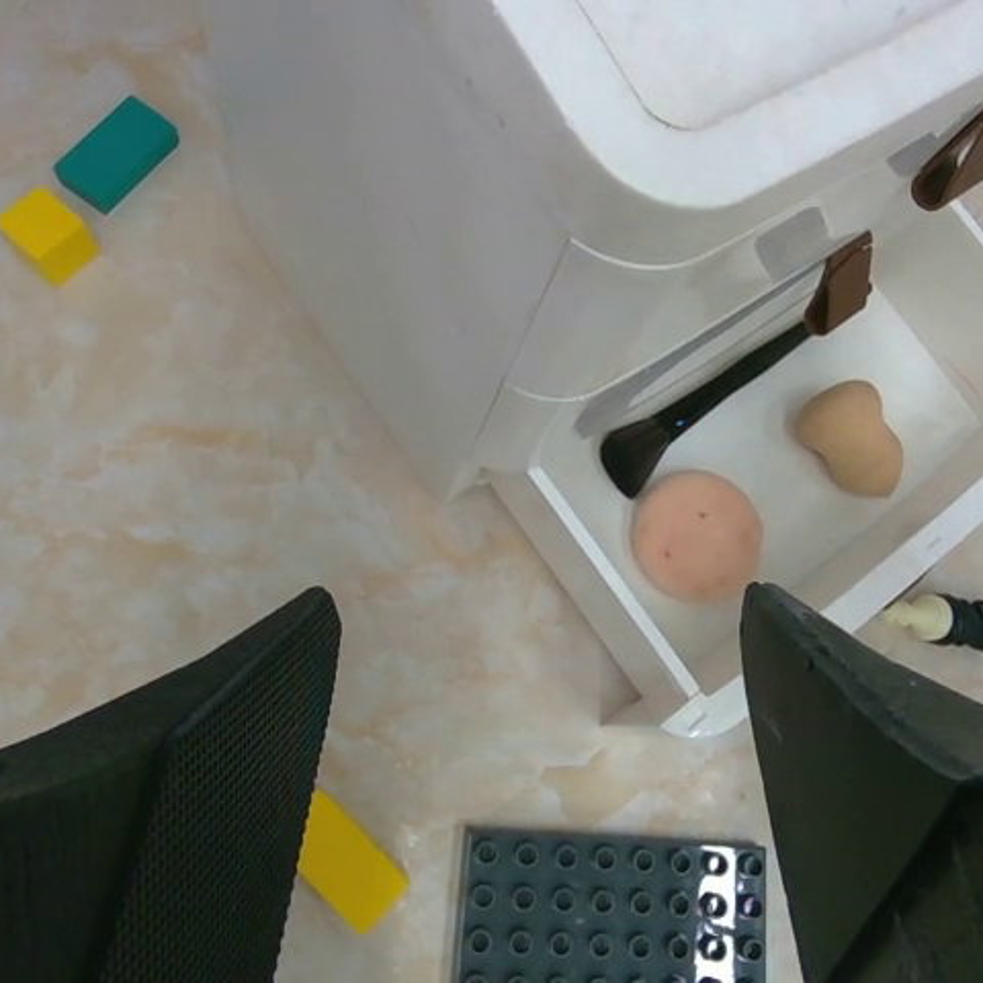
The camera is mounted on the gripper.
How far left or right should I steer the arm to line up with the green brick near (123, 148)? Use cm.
18.2 to the left
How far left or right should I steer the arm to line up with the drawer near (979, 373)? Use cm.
21.5 to the right
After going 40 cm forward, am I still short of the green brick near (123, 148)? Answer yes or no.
no
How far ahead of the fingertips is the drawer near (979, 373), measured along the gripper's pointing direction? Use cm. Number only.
24.1
